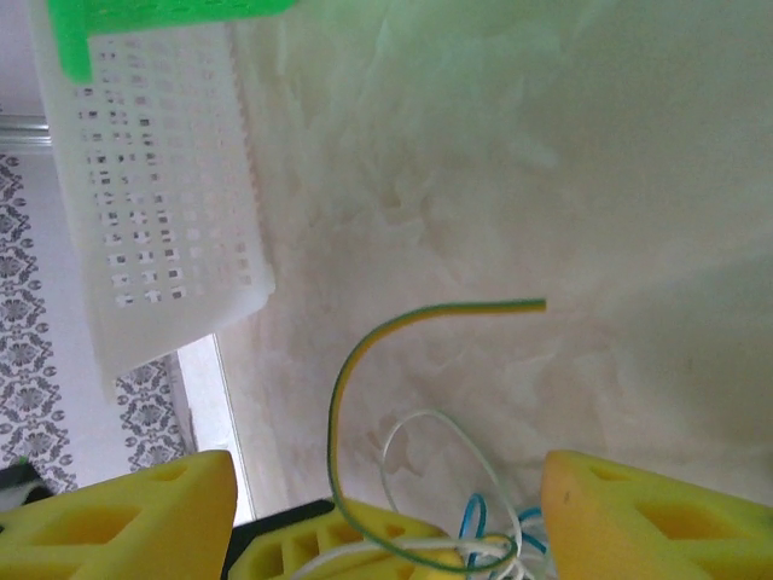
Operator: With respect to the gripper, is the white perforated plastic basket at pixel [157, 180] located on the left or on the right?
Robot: left
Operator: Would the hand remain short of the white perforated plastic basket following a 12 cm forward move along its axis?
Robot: Yes
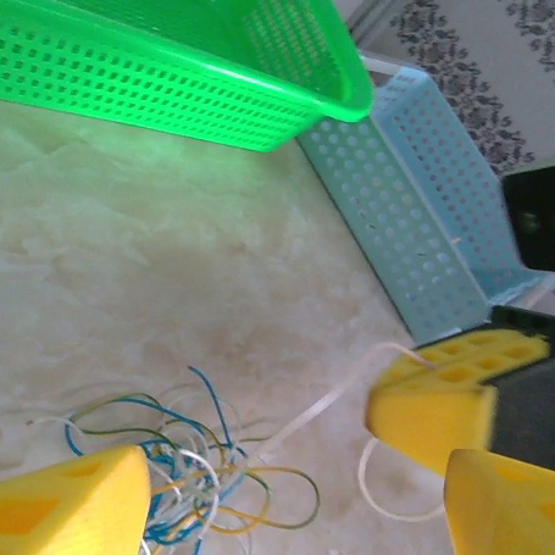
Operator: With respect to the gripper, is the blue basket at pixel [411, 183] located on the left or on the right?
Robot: right
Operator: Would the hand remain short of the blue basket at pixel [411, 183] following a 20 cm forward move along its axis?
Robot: Yes
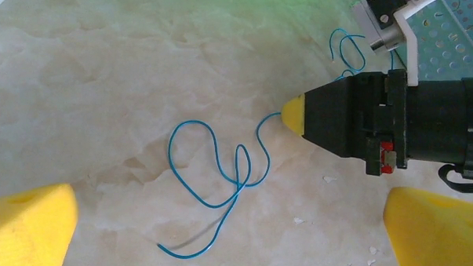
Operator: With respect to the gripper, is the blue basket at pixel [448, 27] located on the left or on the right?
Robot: right
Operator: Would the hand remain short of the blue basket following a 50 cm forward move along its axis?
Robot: No
